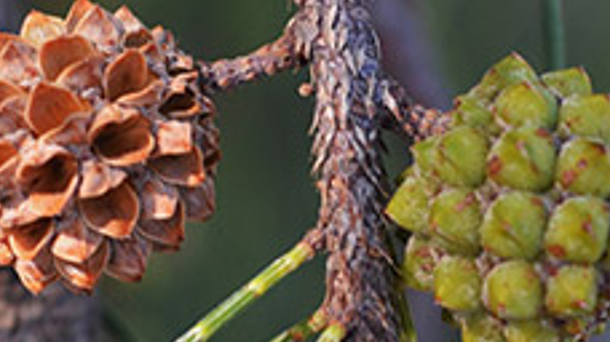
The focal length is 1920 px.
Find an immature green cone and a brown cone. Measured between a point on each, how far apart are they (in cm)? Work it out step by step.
Immature green cone: at (533, 215), depth ≈ 8.6 cm
Brown cone: at (81, 145), depth ≈ 9.1 cm
Offset in the image plane ≈ 2.1 cm
Depth offset = 9.1 − 8.6 = 0.5 cm
Total distance = √(offset in the image plane² + depth offset²) = √(2.1² + 0.5²) = 2.2 cm
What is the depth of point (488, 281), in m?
0.086
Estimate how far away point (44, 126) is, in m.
0.091
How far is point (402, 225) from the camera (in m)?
0.087
